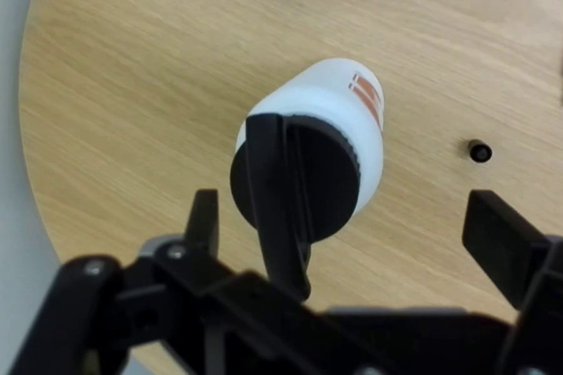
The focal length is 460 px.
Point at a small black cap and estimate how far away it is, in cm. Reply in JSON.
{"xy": [479, 150], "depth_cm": 40.9}
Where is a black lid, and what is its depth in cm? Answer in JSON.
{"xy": [296, 180], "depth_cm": 22.7}
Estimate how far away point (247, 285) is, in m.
0.095
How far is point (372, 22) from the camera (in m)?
0.424
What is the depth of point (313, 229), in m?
0.244
